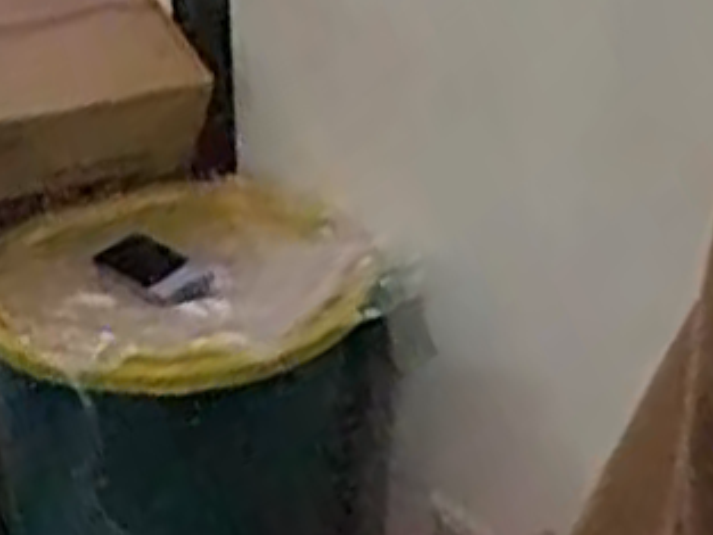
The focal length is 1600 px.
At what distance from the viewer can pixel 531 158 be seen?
180.9 cm

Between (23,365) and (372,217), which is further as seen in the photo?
(372,217)

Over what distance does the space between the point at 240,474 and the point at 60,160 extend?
0.387m

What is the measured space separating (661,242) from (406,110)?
1.024ft

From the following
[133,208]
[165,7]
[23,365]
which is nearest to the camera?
[23,365]

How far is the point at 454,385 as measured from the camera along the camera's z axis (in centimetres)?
173.8

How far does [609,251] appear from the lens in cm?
177.1

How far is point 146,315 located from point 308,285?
194 millimetres

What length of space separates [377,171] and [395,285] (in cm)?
15.7

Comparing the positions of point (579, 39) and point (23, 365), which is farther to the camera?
point (579, 39)

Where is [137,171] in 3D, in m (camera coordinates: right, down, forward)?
(-0.242, -0.106, 1.764)

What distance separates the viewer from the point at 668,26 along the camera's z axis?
6.095 feet

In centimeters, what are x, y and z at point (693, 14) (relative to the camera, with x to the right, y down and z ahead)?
(37.8, -28.5, 186.8)

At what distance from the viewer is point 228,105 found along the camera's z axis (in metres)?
1.776

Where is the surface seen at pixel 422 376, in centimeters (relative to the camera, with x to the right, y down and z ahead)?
(7.0, 11.8, 173.4)

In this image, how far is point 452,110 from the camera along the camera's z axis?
5.715 feet

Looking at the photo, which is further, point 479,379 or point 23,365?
point 479,379

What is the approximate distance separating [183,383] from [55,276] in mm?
212

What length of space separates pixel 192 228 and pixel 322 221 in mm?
139

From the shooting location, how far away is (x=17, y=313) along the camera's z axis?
161.8cm

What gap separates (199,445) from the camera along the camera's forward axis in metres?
1.624

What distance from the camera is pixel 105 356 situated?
149.5 cm

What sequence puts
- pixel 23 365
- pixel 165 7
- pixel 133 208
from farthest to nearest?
1. pixel 165 7
2. pixel 133 208
3. pixel 23 365
